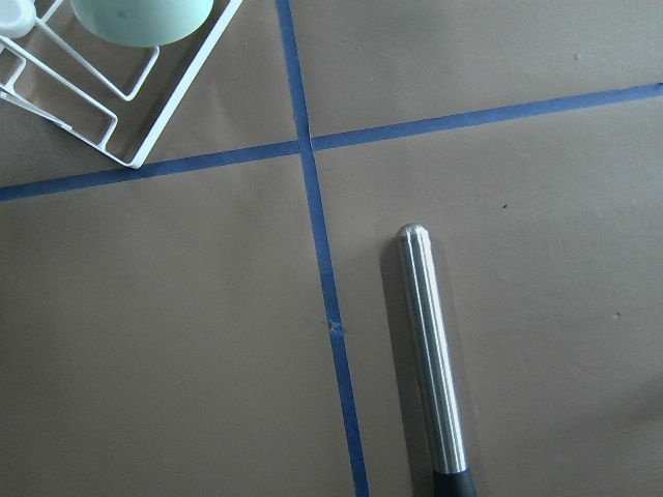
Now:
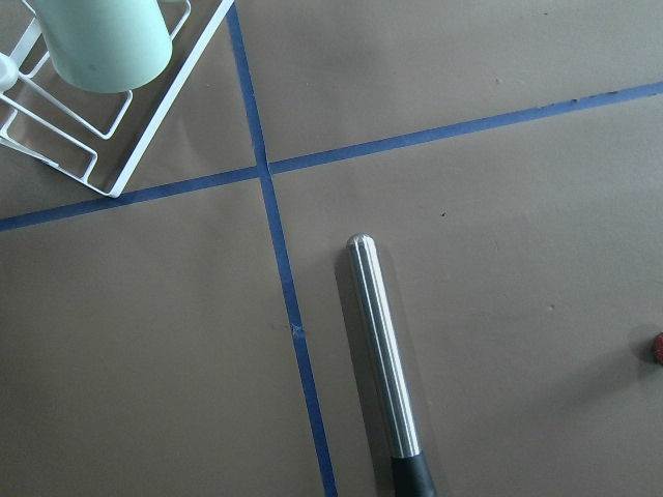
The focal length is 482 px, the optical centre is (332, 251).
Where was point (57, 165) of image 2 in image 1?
[70, 127]
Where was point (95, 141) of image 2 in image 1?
[115, 102]
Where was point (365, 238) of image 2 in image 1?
[418, 230]
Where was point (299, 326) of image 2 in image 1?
[338, 323]
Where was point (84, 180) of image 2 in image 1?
[101, 147]
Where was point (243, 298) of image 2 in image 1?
[277, 289]
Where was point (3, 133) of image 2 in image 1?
[9, 87]
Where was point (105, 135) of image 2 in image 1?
[126, 96]
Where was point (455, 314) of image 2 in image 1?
[511, 317]
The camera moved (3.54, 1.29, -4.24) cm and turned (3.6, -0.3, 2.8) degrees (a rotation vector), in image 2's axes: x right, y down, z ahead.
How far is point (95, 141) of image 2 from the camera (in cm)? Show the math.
In image 1: (115, 102)
Lens distortion: small
Without the rotation = (115, 102) rotated by (-3.6, 0.3, -2.8) degrees = (115, 145)
Parallax in x = 115 - 95 = 20 px
Pixels from centre = 115 - 332 = -217 px
Depth = (focal length * move right - pixels from centre * move ahead) / parallax = (482 * 3.54 - (-217) * (-4.24)) / 20 = (1706.28 - 920.08) / 20 = 786.2 / 20 = 39.3 cm
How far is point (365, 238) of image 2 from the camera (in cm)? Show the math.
In image 1: (418, 230)
Lens distortion: small
Without the rotation = (418, 230) rotated by (-3.6, 0.3, -2.8) degrees = (420, 256)
Parallax in x = 420 - 365 = 55 px
Pixels from centre = 420 - 332 = 88 px
Depth = (focal length * move right - pixels from centre * move ahead) / parallax = (482 * 3.54 - 88 * (-4.24)) / 55 = (1706.28 - (-373.12)) / 55 = 2079.4 / 55 = 37.8 cm
